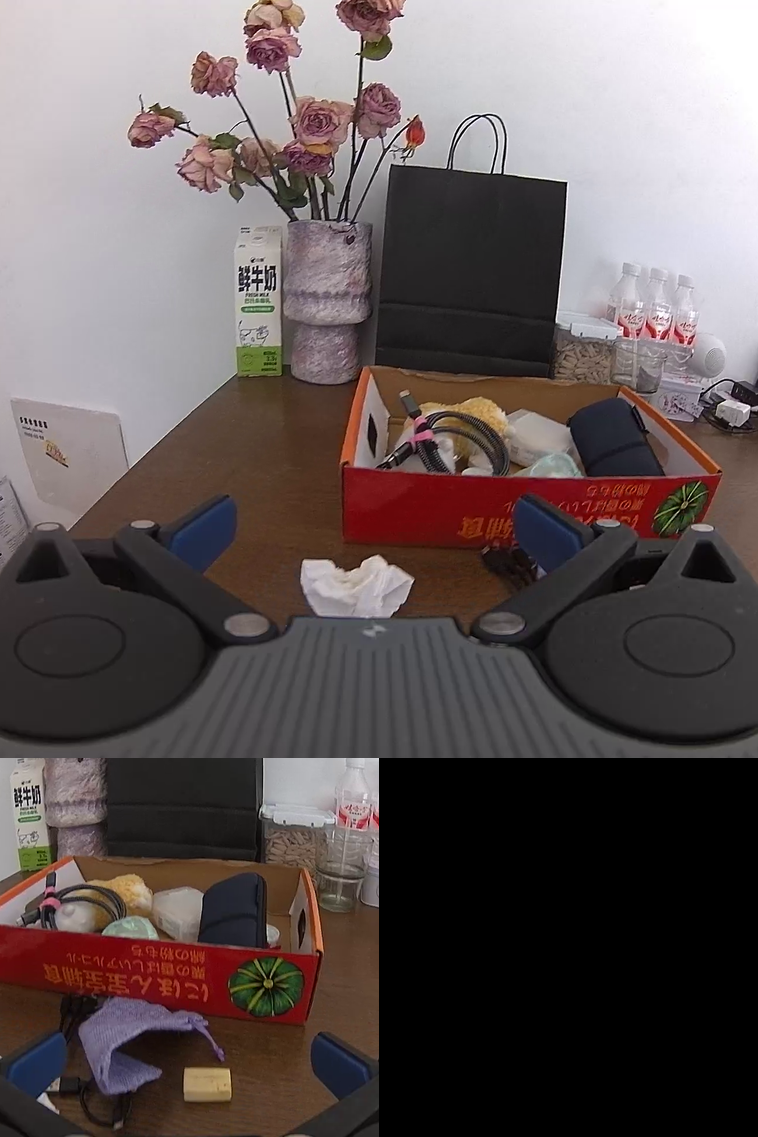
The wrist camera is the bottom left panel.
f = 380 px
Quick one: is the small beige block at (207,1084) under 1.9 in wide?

Yes.

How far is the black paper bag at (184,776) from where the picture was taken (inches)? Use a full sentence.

The range from the camera to the black paper bag at (184,776) is 22 in.

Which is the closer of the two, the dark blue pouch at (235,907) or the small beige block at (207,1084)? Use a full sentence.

Weighing the dark blue pouch at (235,907) against the small beige block at (207,1084) for camera distance, the nearer is the small beige block.

